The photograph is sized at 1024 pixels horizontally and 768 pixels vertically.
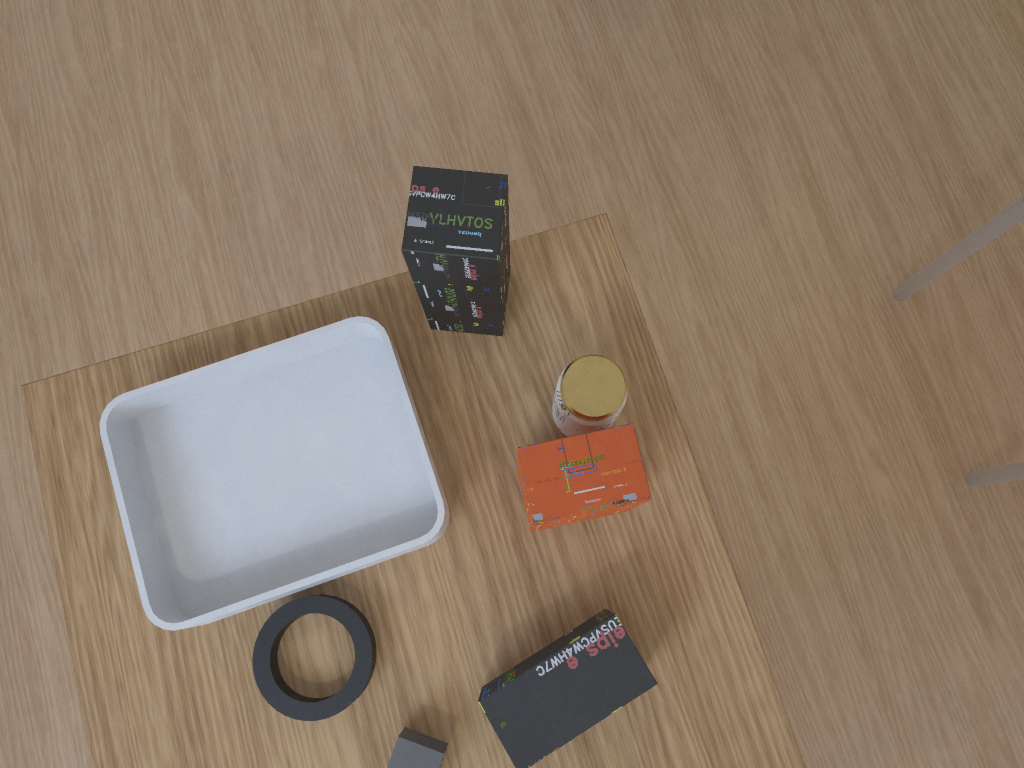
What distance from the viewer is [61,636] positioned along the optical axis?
58.95 inches

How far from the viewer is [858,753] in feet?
4.744

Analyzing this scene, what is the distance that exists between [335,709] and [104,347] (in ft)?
3.801

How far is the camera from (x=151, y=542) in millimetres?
757

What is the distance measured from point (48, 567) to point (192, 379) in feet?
3.316

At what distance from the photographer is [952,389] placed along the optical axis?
1584mm

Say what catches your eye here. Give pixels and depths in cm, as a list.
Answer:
- box [459,248]: 61.1 cm
- jar [589,395]: 68.5 cm

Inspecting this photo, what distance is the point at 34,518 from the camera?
1.543 metres

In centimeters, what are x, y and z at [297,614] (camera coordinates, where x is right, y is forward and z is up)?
(-19.3, 73.8, -20.8)

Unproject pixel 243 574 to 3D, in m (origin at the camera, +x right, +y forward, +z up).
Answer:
(-0.251, 0.766, -0.178)

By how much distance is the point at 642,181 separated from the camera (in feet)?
5.512

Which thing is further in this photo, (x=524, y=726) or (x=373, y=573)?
(x=373, y=573)

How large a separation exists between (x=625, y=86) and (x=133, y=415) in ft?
4.248

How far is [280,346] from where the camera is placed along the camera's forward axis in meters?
0.759

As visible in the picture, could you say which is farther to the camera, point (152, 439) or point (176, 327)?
point (176, 327)

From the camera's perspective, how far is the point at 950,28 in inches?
68.91

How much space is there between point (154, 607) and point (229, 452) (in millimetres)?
154

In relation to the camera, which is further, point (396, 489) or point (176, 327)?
point (176, 327)
